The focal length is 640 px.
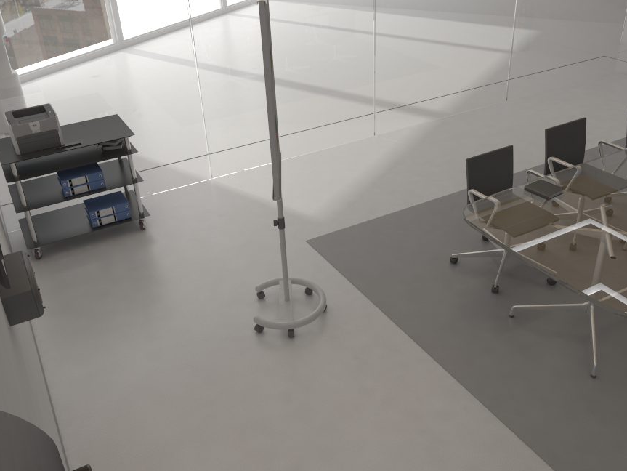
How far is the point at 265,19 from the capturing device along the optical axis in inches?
120

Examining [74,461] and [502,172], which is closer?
[74,461]

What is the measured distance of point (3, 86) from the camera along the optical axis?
494cm

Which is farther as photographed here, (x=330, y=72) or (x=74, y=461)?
(x=330, y=72)

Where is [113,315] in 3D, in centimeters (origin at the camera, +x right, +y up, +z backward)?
(-137, -55, -441)

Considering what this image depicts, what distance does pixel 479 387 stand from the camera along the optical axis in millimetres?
3690

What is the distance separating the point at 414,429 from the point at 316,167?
11.1 ft

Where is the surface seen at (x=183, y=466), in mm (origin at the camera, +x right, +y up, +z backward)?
(-664, -1175, -3301)

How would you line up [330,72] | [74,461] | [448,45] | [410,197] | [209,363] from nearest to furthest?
[74,461] → [209,363] → [410,197] → [330,72] → [448,45]

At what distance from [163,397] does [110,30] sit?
10.1 feet

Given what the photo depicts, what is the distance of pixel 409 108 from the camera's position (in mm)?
7019

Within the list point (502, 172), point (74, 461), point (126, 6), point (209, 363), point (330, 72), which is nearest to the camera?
point (74, 461)

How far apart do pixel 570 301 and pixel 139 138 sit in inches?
147

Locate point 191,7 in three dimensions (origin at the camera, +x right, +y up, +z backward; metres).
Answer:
(-1.03, 1.93, -5.39)

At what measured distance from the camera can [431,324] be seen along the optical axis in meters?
4.18

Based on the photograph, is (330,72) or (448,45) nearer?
(330,72)

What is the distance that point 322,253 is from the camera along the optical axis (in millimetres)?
4967

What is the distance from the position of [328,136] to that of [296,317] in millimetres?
2839

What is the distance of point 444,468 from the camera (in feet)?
10.6

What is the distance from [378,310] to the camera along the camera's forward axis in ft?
14.2

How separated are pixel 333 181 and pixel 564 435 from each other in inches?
129

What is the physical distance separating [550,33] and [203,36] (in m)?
4.29

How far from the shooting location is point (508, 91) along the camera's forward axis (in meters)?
7.64
